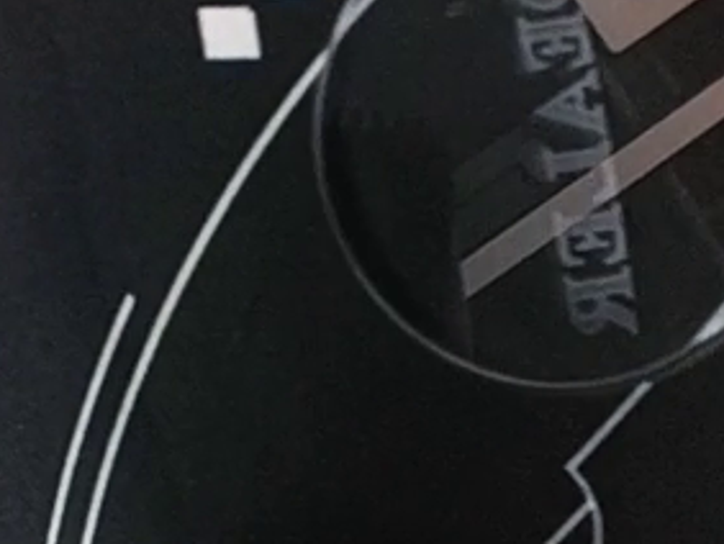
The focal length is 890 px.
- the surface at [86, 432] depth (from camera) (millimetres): 111
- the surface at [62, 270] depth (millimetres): 110
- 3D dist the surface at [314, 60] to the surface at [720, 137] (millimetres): 51
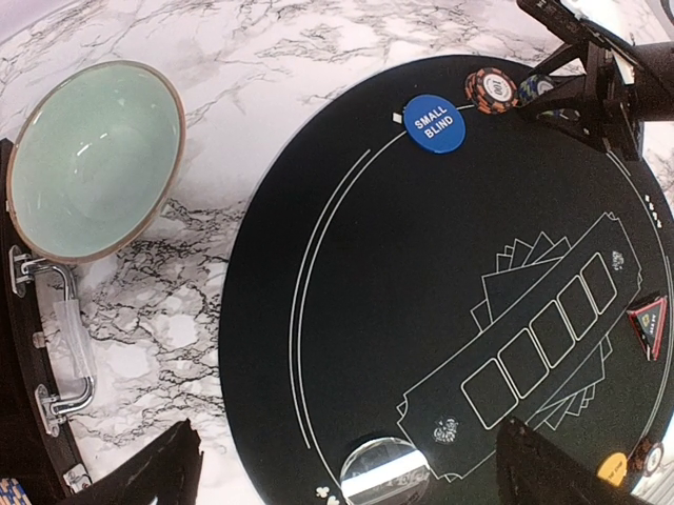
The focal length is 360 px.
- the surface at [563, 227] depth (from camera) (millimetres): 254
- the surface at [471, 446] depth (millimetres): 222
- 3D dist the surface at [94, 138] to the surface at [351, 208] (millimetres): 175
